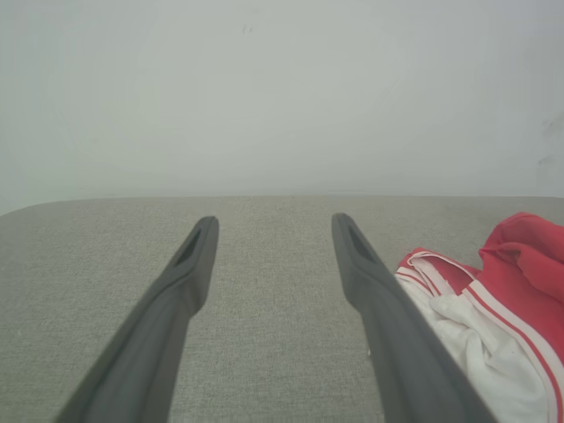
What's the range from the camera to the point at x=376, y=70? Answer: 55.8 centimeters
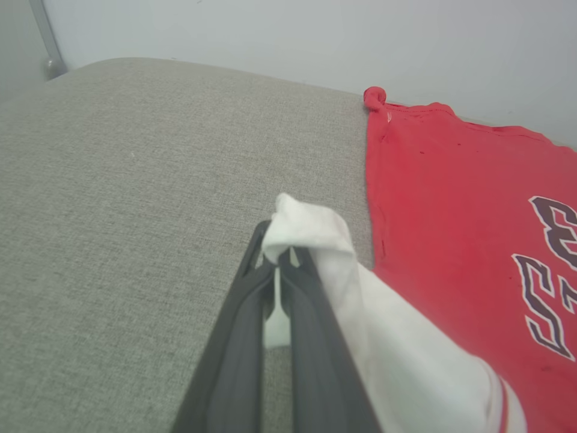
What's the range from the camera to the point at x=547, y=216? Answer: 23.8 centimeters
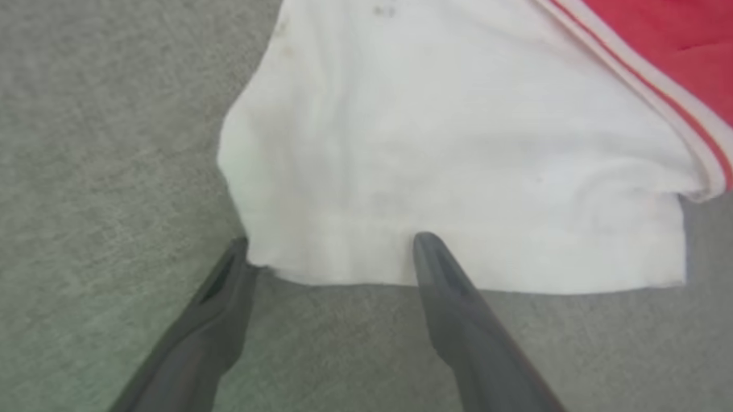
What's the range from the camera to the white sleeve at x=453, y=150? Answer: 11.3 centimeters
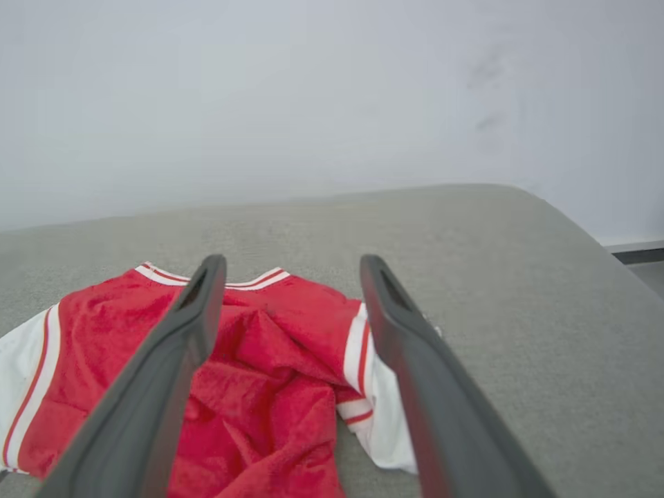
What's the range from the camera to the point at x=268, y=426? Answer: 19.6 centimeters
